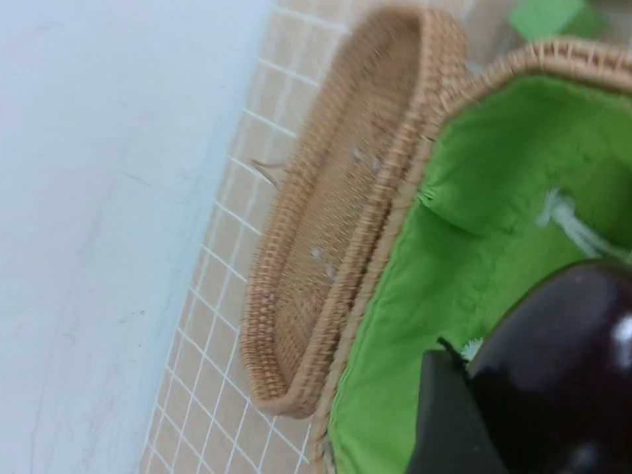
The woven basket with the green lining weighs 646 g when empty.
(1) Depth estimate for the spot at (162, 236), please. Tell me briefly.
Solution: It's 60.0 centimetres away.
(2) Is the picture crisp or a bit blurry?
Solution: A bit blurry
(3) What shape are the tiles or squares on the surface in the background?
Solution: They are square, laid out in a regular grid.
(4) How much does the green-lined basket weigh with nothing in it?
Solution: 646 g
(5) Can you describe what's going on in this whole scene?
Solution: A dark gripper is beside a glossy dark purple object over a woven basket with a bright green lining. Another woven basket sits next to it on a beige surface with a grid pattern. A large pale, smooth surface fills the left side, and a green block-like item is blurred near the top.
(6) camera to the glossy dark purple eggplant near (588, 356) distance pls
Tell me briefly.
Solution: Close to 9.2 centimetres.
